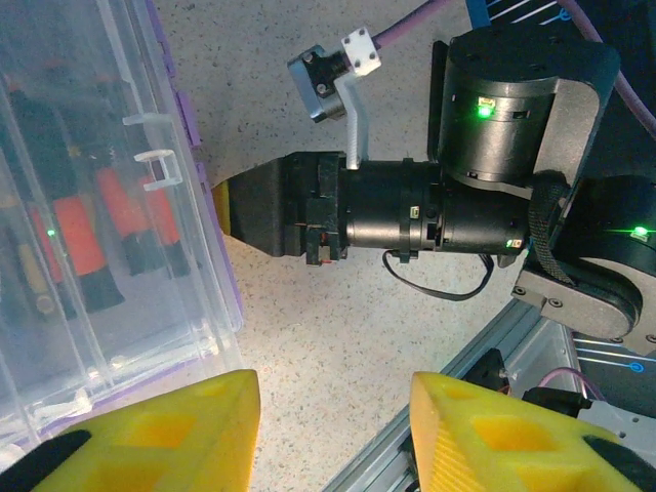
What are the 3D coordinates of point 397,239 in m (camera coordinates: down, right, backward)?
(-0.004, 0.041, -0.239)

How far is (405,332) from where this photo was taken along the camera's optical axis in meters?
0.436

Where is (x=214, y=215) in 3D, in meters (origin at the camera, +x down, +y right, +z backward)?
(-0.015, -0.057, -0.201)

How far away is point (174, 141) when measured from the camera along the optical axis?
17.6cm

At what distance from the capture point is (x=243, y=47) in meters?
0.330

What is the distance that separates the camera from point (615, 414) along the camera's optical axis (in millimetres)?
369

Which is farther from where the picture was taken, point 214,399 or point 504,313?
point 504,313

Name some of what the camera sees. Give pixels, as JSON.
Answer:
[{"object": "lid", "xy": [92, 205]}]

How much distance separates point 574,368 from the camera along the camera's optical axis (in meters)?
0.674

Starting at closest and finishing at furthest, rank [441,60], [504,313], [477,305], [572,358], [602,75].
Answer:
1. [602,75]
2. [441,60]
3. [477,305]
4. [504,313]
5. [572,358]

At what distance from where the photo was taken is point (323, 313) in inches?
14.59

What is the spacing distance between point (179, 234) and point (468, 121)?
0.144 metres

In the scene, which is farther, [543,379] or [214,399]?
[543,379]

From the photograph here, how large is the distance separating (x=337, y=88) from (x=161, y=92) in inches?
3.85

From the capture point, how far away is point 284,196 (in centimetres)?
23.4

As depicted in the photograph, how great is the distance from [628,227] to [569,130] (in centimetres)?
6.2

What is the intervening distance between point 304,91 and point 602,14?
473mm

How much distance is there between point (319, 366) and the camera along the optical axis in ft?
1.198
